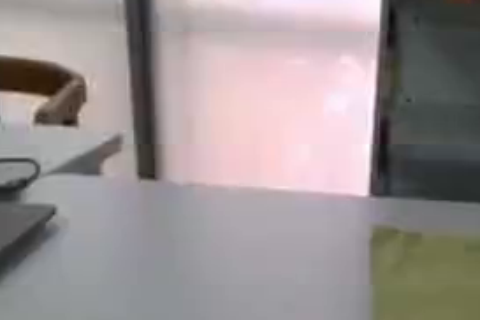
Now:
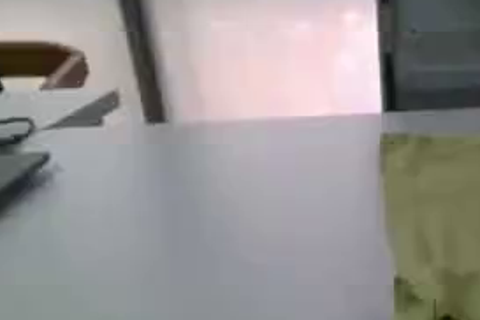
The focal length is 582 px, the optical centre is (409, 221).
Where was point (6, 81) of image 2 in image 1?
[1, 96]
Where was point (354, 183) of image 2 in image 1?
[345, 274]
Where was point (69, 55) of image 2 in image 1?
[69, 79]
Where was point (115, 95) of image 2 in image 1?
[117, 140]
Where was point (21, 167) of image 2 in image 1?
[30, 220]
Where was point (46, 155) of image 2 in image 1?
[53, 209]
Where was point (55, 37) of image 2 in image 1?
[57, 58]
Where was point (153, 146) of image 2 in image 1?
[156, 207]
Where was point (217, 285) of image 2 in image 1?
out of view
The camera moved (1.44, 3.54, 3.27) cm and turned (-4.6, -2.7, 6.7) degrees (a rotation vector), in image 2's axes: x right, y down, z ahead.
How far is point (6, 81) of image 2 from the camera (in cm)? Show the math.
Same point in image 1: (1, 96)
Lens distortion: too large to triangulate
Estimated depth ≈ 153.7 cm
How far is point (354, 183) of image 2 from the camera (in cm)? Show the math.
Same point in image 1: (345, 274)
Lens distortion: small
With the camera's turn undone = (345, 274) rotated by (4.6, 2.7, -6.7) degrees = (377, 233)
Parallax in y = 233 − 183 = 50 px
Pixels from centre = 233 − 221 = 12 px
Depth = (focal length × move down − pixels from centre × move ahead) ÷ parallax = (582 × 3.54 − 12 × 3.27) ÷ 50 = (2060.28 − 39.24) ÷ 50 = 2021.04 ÷ 50 = 40.4 cm
